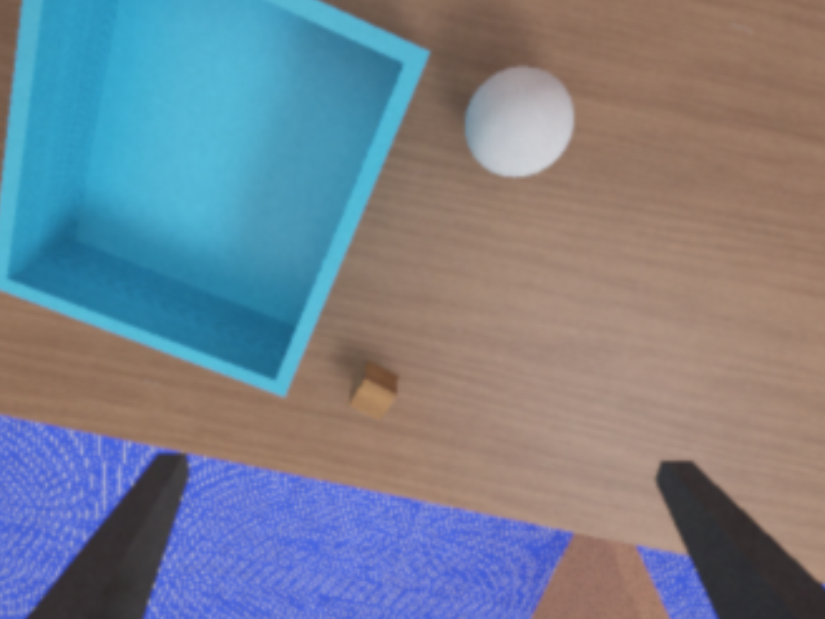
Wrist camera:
<question>Left/right offset of the block with respect to the end effector (inches)? Answer in a sentence.</question>
<answer>The arm's lateral step to align the jaws with the block is 0.5 inches left.</answer>
<question>Is the ball on the gripper's line, within 2 inches? Return a boolean.</question>
<answer>False</answer>
<question>Is the gripper to the left of the bin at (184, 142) in the image? Return a boolean.</question>
<answer>False</answer>
<question>Estimate the distance between the fingertips and point (436, 81). (in inches) Answer in a sentence.</question>
<answer>From the end effector fingertips to point (436, 81) it is 6.9 inches.</answer>
<question>What's the approach-axis offset to the bin from the fingertips (inches)? Answer in a sentence.</question>
<answer>The remaining forward travel before the fingers are even with the bin is 6.4 inches.</answer>
<question>Along the approach vector, what's the offset from the TCP to the ball (inches)? Answer in a sentence.</question>
<answer>To be level with the ball, the gripper must still advance 4.7 inches.</answer>
